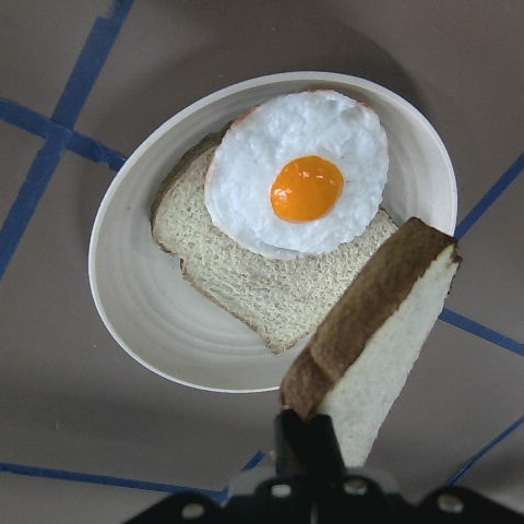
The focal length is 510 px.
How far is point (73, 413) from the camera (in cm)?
33.1
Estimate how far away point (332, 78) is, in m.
0.21
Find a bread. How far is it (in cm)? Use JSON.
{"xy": [348, 376], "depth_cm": 15.3}
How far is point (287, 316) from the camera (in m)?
0.30
